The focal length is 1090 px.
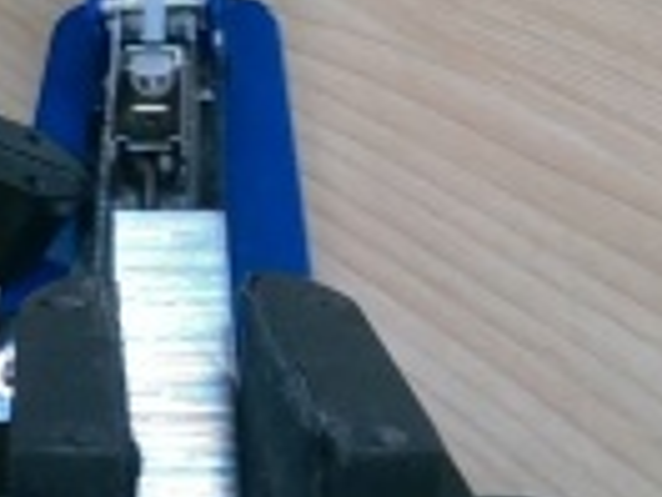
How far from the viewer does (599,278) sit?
0.21 m

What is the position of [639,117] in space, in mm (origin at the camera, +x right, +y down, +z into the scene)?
(59, -25, 236)

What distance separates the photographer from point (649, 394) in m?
0.20

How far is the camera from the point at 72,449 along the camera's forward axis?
66 millimetres

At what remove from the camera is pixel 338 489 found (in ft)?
0.22

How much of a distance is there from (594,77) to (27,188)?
0.13 m

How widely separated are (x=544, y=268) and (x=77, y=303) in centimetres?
14.1

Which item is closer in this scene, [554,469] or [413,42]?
[554,469]

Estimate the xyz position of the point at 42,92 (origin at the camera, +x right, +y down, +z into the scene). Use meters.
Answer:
(-0.059, -0.032, 0.218)

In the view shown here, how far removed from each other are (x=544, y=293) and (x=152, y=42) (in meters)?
0.08

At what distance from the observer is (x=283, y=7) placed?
251 mm

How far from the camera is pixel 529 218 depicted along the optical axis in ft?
0.72

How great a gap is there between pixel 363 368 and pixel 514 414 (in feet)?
0.41

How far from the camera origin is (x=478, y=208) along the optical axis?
21.9 cm

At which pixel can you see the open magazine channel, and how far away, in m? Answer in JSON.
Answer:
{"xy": [152, 87], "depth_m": 0.189}

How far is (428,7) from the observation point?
25.3cm
